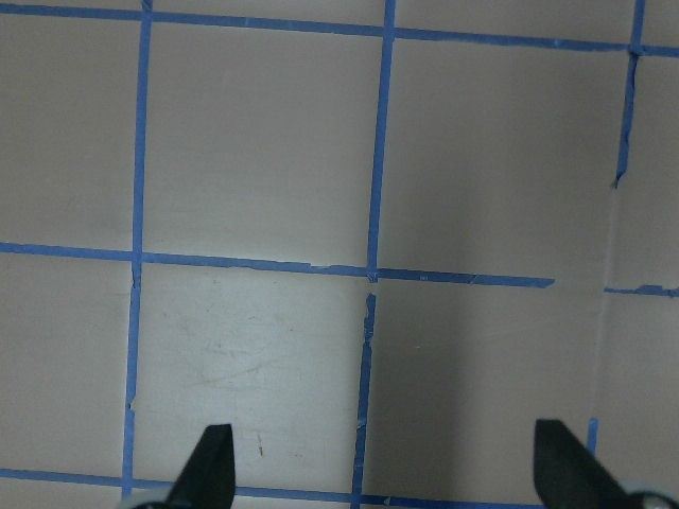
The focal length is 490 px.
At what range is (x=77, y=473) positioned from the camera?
20.37 inches

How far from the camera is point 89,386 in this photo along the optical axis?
51.1cm

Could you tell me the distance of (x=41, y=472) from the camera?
518 millimetres

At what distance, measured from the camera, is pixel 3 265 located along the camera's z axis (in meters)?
0.503

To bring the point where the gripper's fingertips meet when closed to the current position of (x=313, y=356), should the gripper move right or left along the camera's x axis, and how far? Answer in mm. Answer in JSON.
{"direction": "left", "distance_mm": 42}

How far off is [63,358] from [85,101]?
0.265 metres

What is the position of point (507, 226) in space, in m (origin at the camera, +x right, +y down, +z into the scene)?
(0.168, -0.031, 0.500)

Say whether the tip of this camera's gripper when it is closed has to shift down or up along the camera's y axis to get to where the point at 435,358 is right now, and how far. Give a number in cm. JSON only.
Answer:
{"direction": "down", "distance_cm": 4.8}

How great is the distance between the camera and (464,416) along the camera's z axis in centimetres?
51.3

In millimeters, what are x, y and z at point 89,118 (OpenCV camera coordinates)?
(-254, -139, 493)

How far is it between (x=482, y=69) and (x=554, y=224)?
0.563 ft

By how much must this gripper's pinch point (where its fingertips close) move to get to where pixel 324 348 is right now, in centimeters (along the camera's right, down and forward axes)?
(-3.1, 3.7, 34.8)

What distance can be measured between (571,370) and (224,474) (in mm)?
465

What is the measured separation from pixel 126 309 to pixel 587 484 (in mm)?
482

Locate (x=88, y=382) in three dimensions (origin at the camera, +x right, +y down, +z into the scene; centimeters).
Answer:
(-26.4, 13.1, 51.1)

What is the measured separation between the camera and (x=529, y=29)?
0.487 m

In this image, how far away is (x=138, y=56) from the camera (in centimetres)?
48.9

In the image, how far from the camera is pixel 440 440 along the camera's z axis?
20.25 inches

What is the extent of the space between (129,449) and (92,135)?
32.6cm

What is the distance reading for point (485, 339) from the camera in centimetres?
50.7

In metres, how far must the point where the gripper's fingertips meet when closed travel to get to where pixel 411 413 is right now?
0.372

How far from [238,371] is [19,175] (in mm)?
298
